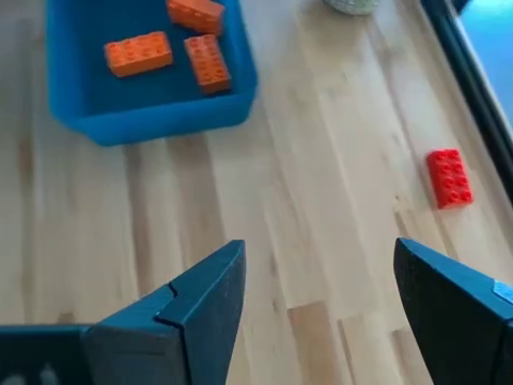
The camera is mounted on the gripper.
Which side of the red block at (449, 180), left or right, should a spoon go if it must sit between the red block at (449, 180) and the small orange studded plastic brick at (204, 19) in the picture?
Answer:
Left.
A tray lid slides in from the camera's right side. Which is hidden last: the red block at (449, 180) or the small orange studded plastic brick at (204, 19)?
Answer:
The small orange studded plastic brick.
